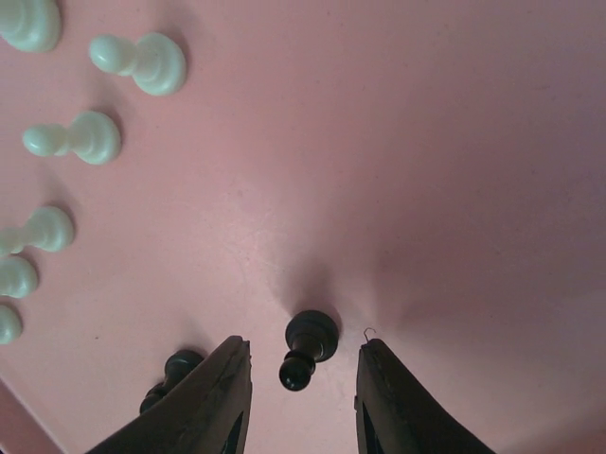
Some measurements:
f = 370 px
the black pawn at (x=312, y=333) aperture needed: 1.3 cm
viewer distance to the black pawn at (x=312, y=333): 10.5 cm
